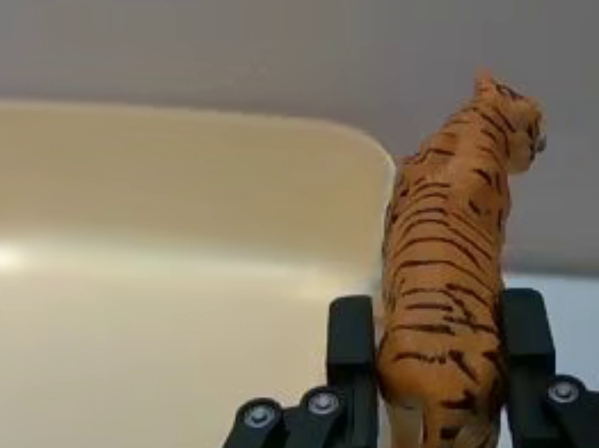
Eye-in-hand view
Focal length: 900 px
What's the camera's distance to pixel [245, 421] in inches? Roughly 5.9 inches from the viewpoint.
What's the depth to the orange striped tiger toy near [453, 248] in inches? Depth: 6.6 inches.
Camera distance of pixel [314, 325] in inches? About 16.7 inches.
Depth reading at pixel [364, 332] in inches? I'd say 6.4 inches.
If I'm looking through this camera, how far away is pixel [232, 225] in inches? The depth is 18.0 inches.
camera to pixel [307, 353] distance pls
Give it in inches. Its depth is about 16.1 inches.
